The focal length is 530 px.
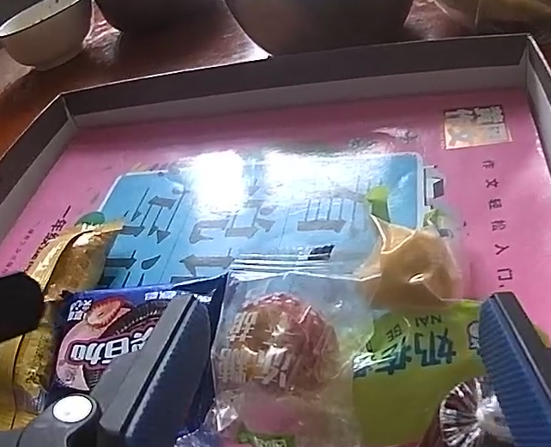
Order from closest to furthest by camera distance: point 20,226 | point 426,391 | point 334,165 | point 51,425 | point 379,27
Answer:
point 51,425, point 426,391, point 334,165, point 20,226, point 379,27

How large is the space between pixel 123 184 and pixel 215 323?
143 mm

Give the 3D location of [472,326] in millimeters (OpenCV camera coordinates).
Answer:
(58, 32, 149)

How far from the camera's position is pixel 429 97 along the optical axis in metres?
0.268

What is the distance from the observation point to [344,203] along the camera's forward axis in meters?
0.230

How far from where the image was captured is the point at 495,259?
0.604 ft

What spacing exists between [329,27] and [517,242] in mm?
190

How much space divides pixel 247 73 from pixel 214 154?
0.174ft

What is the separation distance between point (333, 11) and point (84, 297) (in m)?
0.219

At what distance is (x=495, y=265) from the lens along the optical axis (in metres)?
0.182

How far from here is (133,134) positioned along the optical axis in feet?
1.050

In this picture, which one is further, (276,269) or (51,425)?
(276,269)

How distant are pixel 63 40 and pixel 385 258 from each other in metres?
0.448

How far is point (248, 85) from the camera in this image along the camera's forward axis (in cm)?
29.7

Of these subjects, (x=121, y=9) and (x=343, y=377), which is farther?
(x=121, y=9)

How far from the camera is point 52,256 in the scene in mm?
212

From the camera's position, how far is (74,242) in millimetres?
222

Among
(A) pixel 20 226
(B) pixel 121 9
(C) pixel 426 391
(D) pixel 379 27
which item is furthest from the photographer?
(B) pixel 121 9

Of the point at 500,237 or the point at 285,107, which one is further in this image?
the point at 285,107

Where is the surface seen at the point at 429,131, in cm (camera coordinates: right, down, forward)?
(7.6, -4.5, 24.9)

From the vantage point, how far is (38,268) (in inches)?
8.07

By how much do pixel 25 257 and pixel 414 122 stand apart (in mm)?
217

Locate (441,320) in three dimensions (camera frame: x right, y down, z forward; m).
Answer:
(0.049, 0.030, 0.153)
